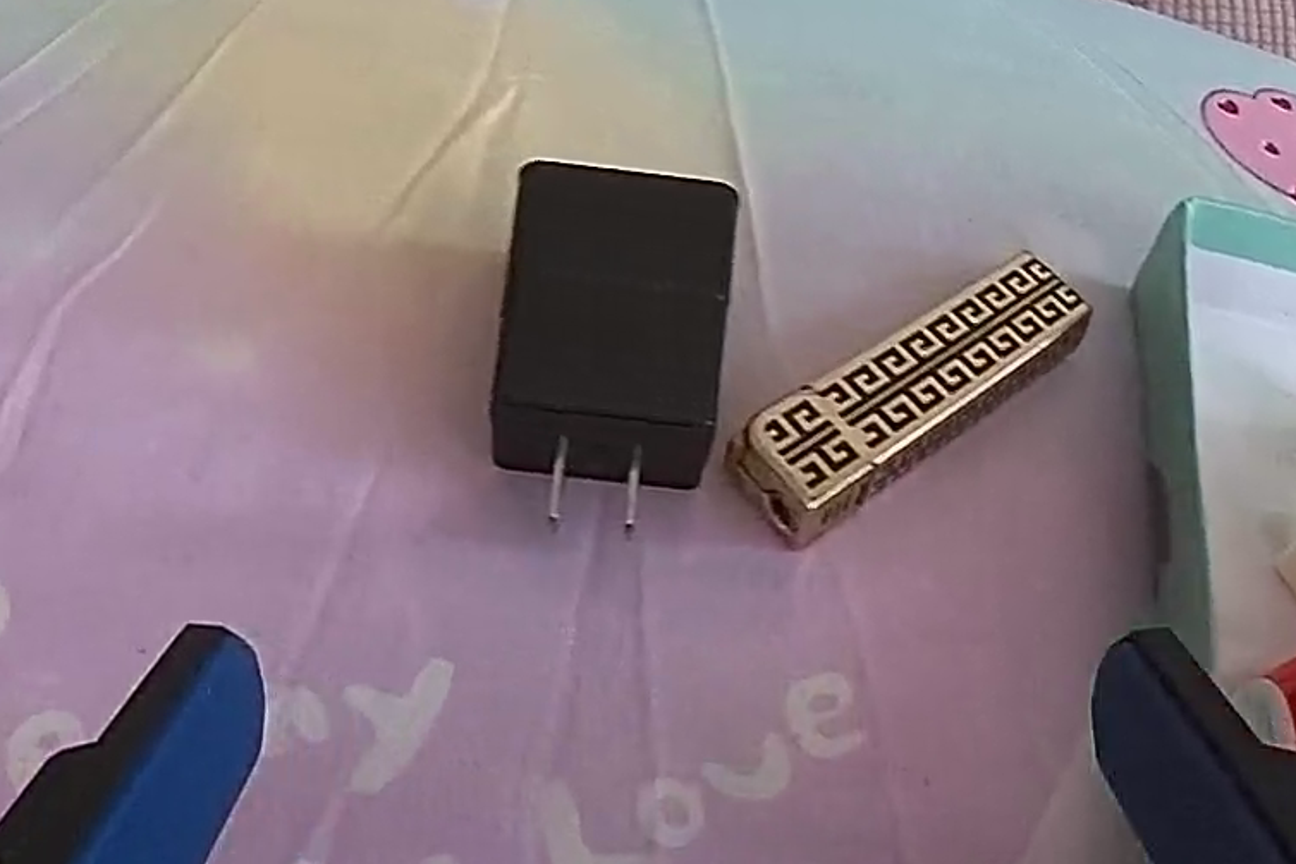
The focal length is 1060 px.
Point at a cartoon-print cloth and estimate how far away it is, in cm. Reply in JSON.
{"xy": [162, 368], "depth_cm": 18.7}
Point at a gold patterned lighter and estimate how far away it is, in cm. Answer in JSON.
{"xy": [918, 394], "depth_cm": 18.9}
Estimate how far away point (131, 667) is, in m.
0.154
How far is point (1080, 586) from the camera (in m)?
0.183
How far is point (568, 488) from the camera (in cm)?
18.5
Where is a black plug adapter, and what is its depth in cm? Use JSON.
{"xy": [617, 334], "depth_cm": 17.7}
